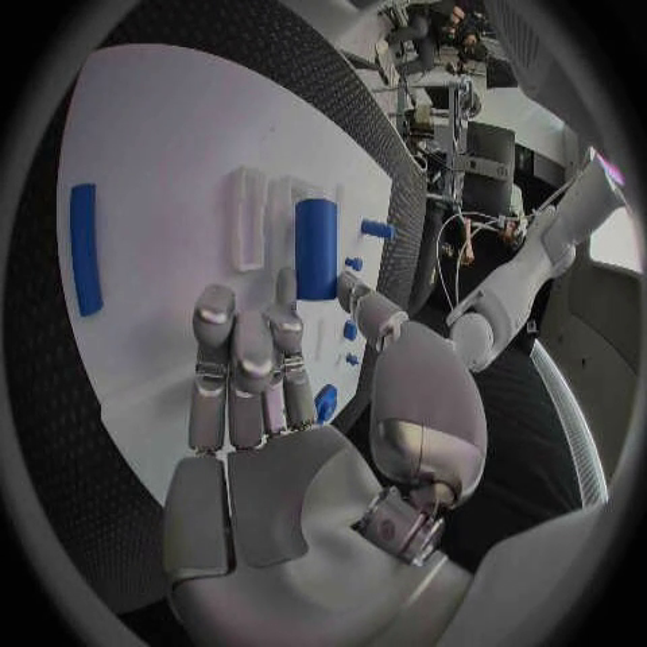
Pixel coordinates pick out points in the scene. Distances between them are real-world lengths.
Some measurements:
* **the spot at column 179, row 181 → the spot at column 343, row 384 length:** 33.6 cm
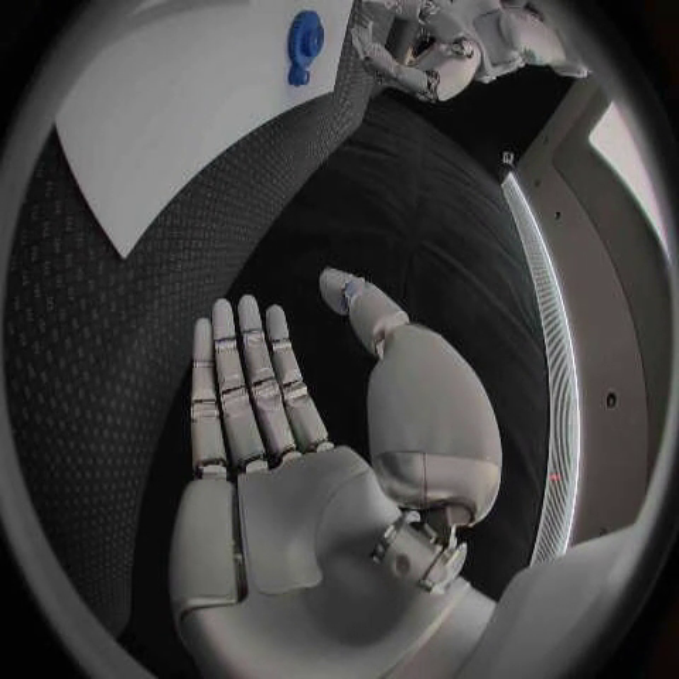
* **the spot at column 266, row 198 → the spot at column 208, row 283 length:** 12.9 cm
